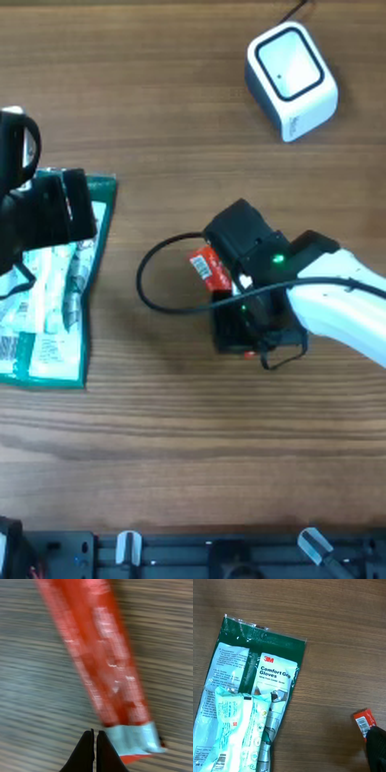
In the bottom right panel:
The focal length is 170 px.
**How much more forward travel do the fingers need to be level with the green glove pack at (276,677)? I need it in cm.**
17 cm.

